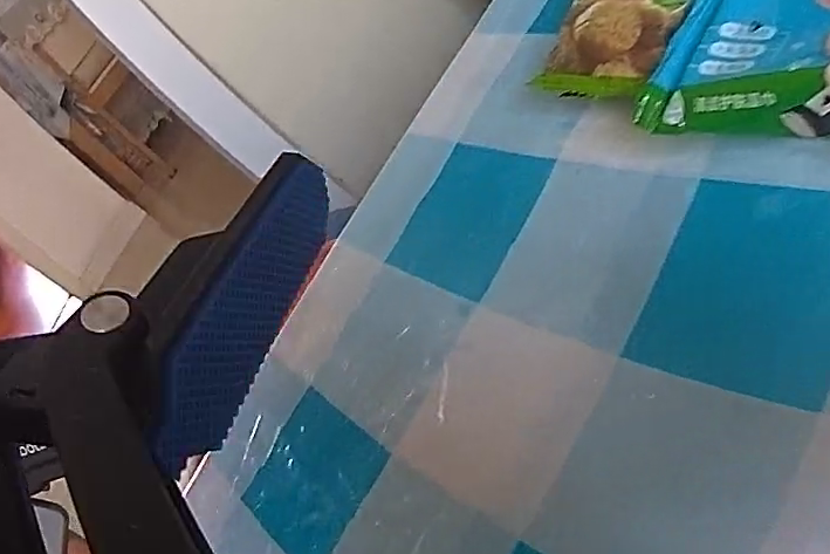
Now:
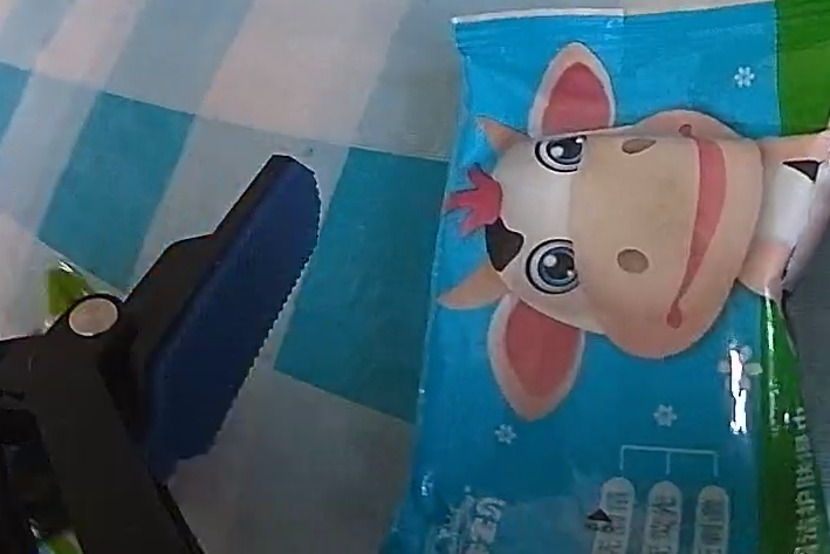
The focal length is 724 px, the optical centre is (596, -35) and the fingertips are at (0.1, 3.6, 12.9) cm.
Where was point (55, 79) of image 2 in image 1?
[609, 169]
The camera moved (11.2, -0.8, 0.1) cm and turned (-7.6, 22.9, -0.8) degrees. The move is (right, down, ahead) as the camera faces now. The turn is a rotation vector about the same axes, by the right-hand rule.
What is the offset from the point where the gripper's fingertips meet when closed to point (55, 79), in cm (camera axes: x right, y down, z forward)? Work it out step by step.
In image 1: (609, 169)
Lens distortion: too large to triangulate
Depth ≈ 20.7 cm
Right of the camera ≈ -19.7 cm
Down from the camera ≈ 4.2 cm
From the fingertips = (right, down, depth) - fingertips = (-19.7, 4.2, 20.7) - (0.1, 3.6, 12.9) = (-19.8, 0.6, 7.8) cm
Between the fingers? no
